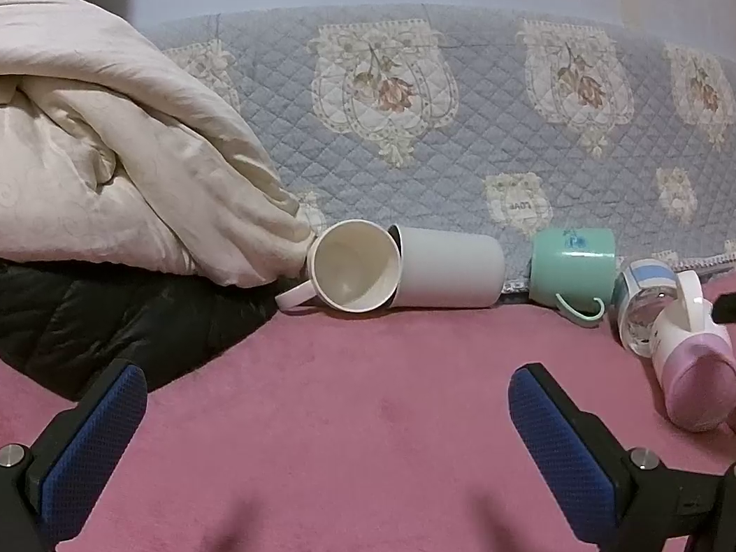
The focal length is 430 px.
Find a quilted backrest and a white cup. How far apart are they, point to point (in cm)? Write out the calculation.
Quilted backrest: at (466, 108), depth ≈ 52.4 cm
White cup: at (449, 265), depth ≈ 38.1 cm
Gap across the image ≈ 20.9 cm
Depth gap = 52.4 - 38.1 = 14.3 cm
Total distance = √(gap across the image² + depth gap²) = √(20.9² + 14.3²) = 25.3 cm
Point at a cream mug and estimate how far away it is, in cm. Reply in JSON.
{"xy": [358, 265], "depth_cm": 39.1}
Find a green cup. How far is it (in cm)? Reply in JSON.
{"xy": [570, 265], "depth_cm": 37.1}
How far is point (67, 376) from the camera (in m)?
0.25
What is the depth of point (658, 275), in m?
0.32
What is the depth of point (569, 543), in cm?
13.6
